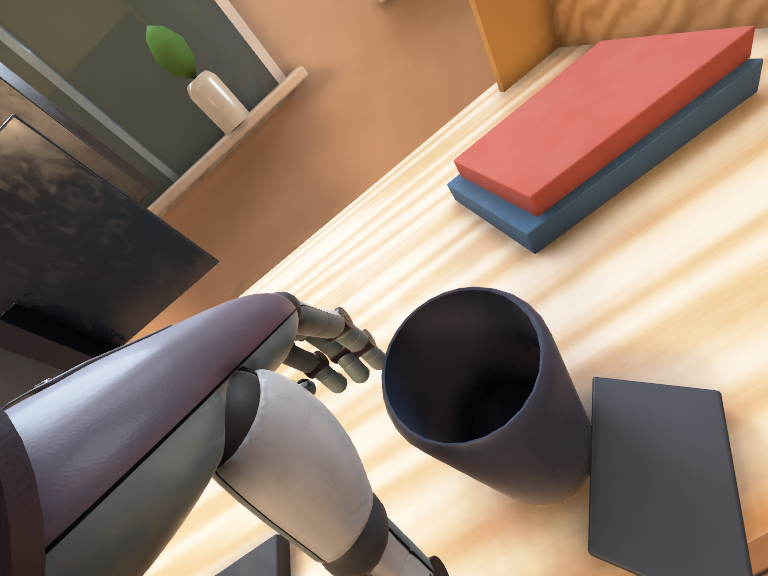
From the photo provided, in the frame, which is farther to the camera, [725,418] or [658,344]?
[658,344]

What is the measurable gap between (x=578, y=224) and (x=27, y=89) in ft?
2.44

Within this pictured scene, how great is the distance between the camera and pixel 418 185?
0.56 m

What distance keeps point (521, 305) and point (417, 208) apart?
396 mm

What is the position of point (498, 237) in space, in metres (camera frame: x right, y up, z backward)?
(0.138, 0.061, -0.372)

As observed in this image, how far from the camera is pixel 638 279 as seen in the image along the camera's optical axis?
0.25m

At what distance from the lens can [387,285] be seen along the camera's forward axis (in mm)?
438

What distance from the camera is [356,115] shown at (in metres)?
1.18

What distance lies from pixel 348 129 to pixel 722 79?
1103mm

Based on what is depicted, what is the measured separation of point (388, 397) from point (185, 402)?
11.9cm

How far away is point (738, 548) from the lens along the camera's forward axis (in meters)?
0.14

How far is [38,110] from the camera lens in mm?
435

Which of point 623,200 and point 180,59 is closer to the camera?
point 623,200

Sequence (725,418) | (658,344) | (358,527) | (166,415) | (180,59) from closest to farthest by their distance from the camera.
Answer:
(166,415) < (358,527) < (725,418) < (658,344) < (180,59)

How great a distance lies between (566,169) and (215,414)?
33.6 cm

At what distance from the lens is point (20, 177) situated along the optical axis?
18.35 inches

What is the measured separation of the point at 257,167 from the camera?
3.871ft

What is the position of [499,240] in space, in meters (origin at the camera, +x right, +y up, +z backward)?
(0.138, 0.057, -0.368)

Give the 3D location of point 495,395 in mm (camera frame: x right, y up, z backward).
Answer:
(94, -91, -261)

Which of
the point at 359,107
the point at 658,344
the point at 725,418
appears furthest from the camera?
the point at 359,107

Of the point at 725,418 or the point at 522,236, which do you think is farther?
the point at 522,236

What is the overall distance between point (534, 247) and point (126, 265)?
68.7 centimetres

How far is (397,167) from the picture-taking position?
0.66 m
